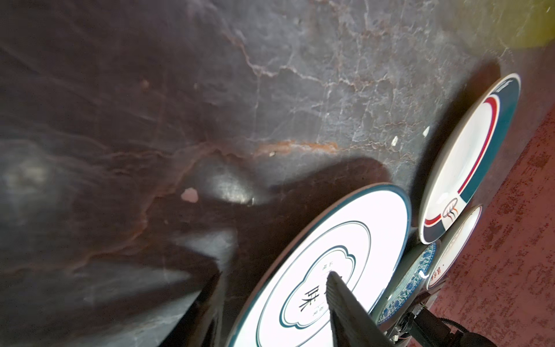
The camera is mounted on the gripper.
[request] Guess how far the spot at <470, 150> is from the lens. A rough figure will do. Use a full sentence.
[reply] From the lens, the spot at <470, 150> is about 24 centimeters away.
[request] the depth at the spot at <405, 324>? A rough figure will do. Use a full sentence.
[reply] The spot at <405, 324> appears at a camera distance of 38 centimeters.
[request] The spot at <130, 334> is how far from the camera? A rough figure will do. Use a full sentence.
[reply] The spot at <130, 334> appears at a camera distance of 8 centimeters.
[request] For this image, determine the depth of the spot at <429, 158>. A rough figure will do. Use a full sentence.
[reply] The spot at <429, 158> is at a depth of 19 centimeters.
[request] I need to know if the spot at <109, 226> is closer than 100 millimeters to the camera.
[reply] Yes
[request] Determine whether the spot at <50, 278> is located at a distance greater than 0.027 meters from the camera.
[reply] Yes
